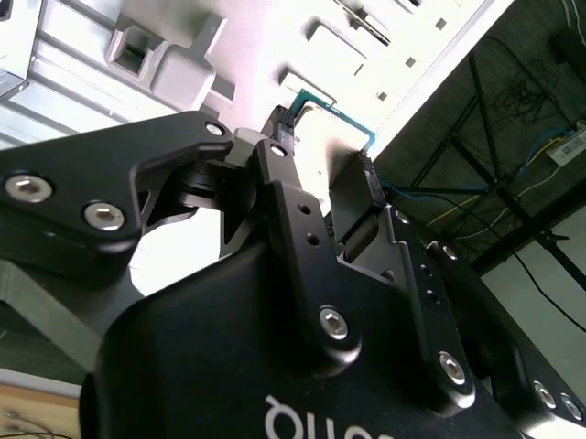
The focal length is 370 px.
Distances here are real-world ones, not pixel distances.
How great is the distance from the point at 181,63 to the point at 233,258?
0.157 metres

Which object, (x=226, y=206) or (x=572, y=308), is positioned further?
(x=572, y=308)

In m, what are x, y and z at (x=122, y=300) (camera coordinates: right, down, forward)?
(-0.032, 0.016, 0.069)

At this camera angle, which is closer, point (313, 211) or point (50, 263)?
point (50, 263)

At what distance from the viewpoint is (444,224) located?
1563 mm

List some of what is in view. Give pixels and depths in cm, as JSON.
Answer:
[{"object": "cpu", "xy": [322, 123], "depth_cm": 14.9}]

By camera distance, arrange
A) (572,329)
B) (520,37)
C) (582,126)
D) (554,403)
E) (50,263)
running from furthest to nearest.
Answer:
1. (582,126)
2. (520,37)
3. (572,329)
4. (554,403)
5. (50,263)

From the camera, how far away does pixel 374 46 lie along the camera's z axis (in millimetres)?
328

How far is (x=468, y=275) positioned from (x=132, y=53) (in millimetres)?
316

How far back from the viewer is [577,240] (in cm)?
107.6

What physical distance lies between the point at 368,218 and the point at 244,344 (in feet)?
0.277

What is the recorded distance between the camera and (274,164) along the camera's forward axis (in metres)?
0.107

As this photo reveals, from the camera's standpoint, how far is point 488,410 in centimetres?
8.1

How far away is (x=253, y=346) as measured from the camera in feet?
0.210

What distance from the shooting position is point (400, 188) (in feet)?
4.543

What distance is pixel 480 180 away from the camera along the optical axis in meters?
1.431

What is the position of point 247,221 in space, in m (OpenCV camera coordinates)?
(-0.013, 0.001, 0.106)
